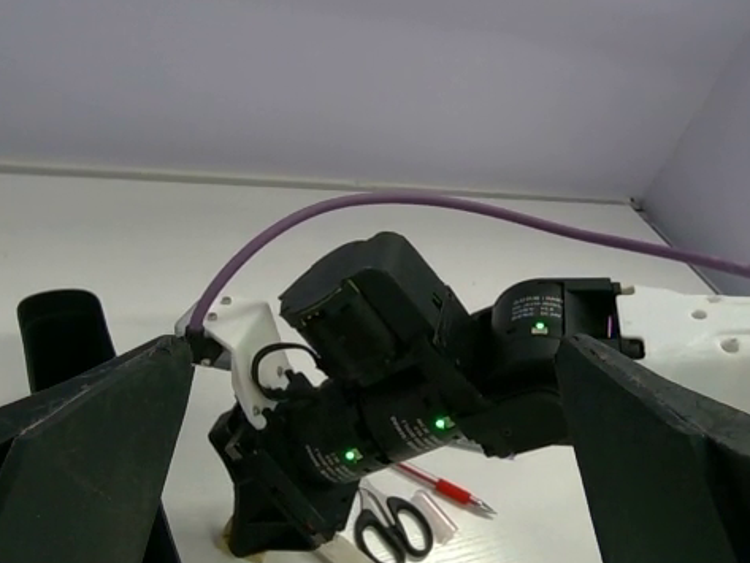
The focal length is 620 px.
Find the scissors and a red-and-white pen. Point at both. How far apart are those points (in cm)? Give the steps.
Scissors: pixel (382, 514), depth ≈ 47.9 cm
Red-and-white pen: pixel (449, 490), depth ≈ 50.9 cm
Gap across the image ≈ 5.5 cm
Depth gap = 50.9 - 47.9 = 3.0 cm
Distance = √(gap across the image² + depth gap²) = √(5.5² + 3.0²) = 6.3 cm
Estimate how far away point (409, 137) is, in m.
0.86
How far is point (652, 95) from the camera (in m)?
0.95
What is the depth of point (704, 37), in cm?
90.9
